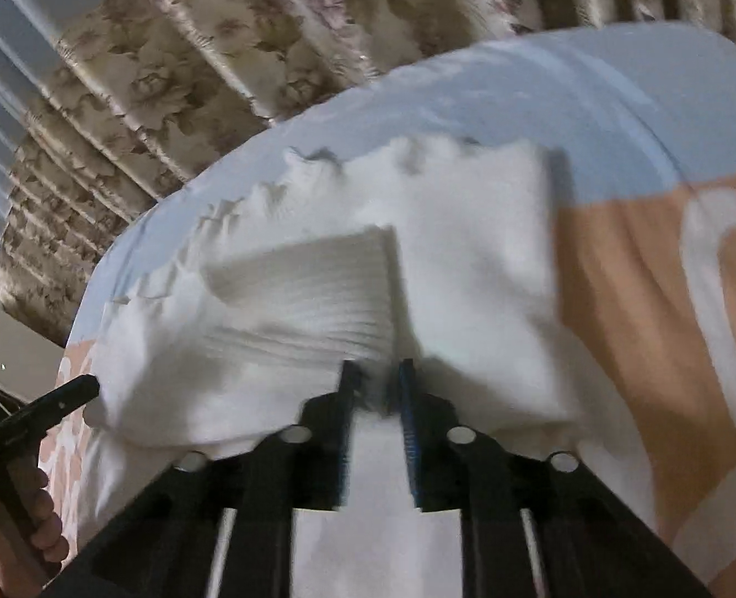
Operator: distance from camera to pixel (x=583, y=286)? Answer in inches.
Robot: 4.7 in.
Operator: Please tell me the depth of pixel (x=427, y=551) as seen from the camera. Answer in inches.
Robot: 3.6 in.
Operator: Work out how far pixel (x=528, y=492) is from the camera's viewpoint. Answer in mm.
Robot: 63 mm.
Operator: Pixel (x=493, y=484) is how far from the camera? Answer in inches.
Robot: 2.4 in.
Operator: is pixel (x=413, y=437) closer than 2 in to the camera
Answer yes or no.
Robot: No.
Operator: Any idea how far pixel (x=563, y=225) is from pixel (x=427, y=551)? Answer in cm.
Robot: 14.6 cm.
